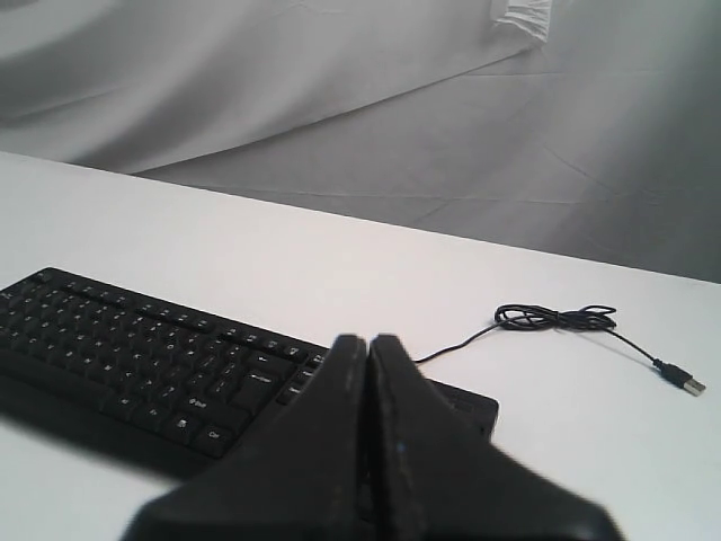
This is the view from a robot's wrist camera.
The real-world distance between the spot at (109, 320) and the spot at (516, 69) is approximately 34.0 in.
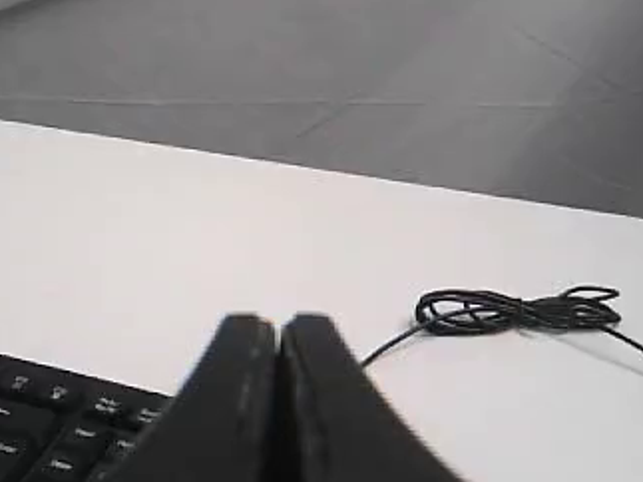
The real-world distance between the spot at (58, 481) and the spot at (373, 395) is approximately 12.5 in.
